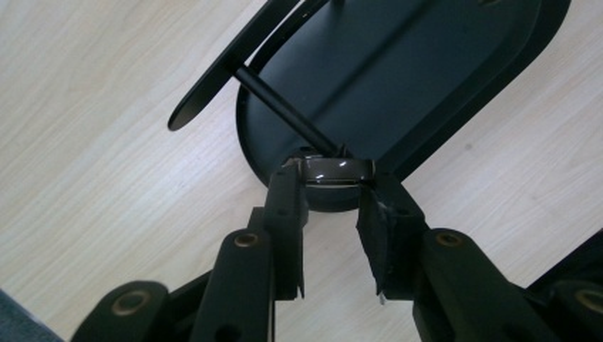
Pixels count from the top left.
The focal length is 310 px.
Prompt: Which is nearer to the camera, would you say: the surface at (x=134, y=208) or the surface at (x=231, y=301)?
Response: The surface at (x=231, y=301) is nearer.

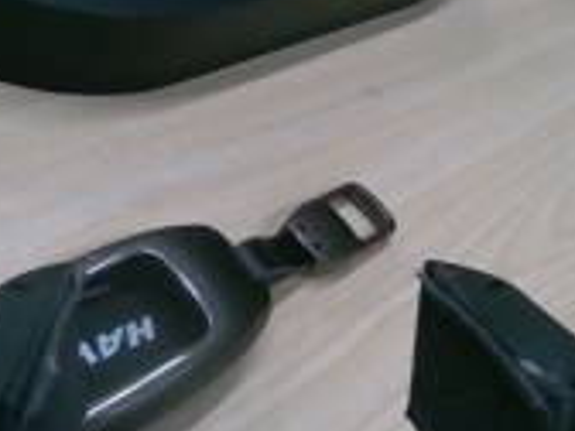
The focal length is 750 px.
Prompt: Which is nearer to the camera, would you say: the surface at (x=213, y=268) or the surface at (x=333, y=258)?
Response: The surface at (x=213, y=268) is nearer.

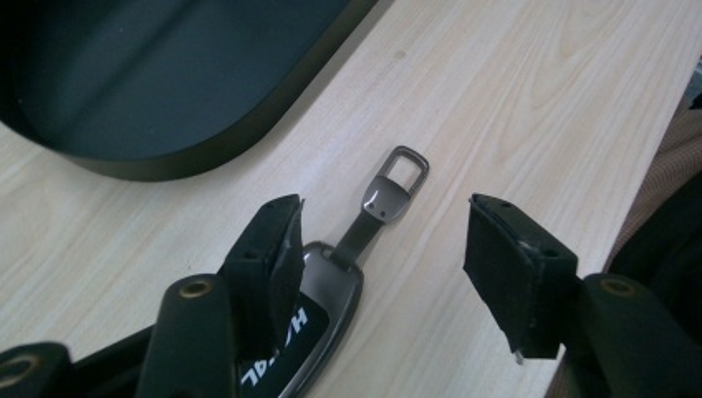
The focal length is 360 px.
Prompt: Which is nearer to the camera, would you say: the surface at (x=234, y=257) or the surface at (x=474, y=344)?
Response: The surface at (x=234, y=257) is nearer.

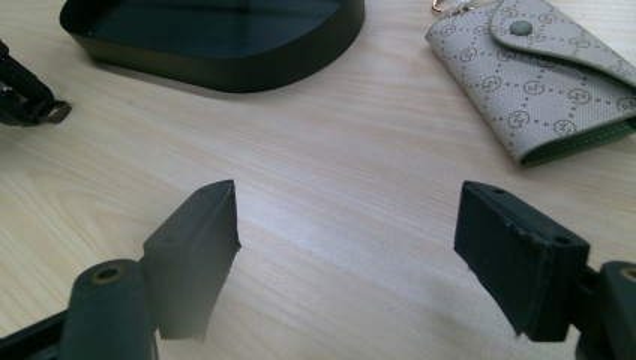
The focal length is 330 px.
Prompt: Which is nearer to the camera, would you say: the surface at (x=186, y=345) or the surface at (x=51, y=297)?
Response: The surface at (x=186, y=345) is nearer.

